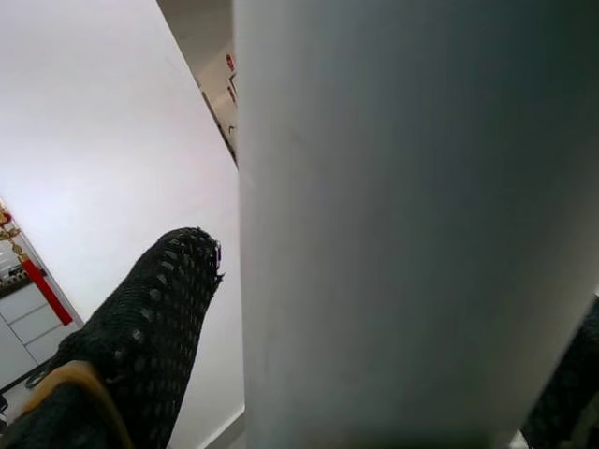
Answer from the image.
- If you measured straight from pixel (542, 413) to the leg at (402, 205) with a ruler, what would you get?
A: 0.056 m
B: 0.031 m
C: 0.017 m
D: 0.010 m
- A
- how far away is the leg at (402, 205) from the camera in this shot
A: 0.020 m
B: 0.043 m
- B
- Which of these is closer to the viewer: pixel (152, 399) or pixel (481, 115)?
A: pixel (481, 115)
B: pixel (152, 399)
- A
- Which object lies further away from the lens, pixel (194, 249) or pixel (565, 385)?
A: pixel (565, 385)
B: pixel (194, 249)
- B
- What is the direct line distance between pixel (152, 399) and pixel (194, 249)?
A: 0.016 m
B: 0.033 m
- B
- Checking: how far is pixel (172, 412) from my camera right now?
A: 0.066 m
B: 0.034 m
- A
- Is it the case that pixel (433, 153) lies farther from the camera than pixel (542, 413)?
A: No
B: Yes
- A
